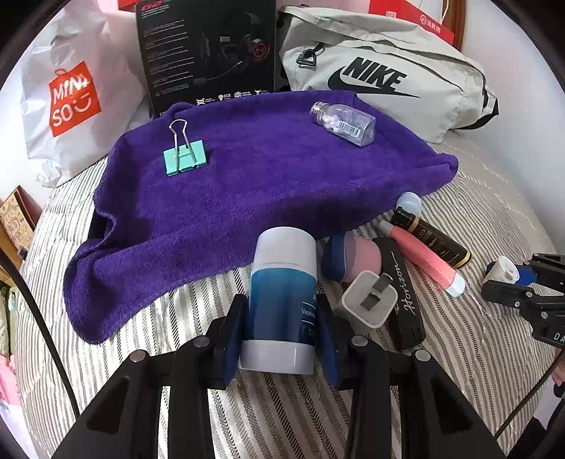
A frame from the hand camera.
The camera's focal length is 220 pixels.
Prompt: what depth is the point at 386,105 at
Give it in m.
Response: roughly 0.255 meters

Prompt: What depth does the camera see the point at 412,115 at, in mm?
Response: roughly 245 millimeters

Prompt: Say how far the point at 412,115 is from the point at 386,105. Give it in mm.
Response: roughly 45 millimeters

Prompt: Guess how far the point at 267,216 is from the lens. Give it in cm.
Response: roughly 12.0 centimeters

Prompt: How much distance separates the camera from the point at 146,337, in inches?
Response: roughly 4.4 inches

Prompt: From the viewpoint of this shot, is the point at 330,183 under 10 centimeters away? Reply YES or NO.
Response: NO

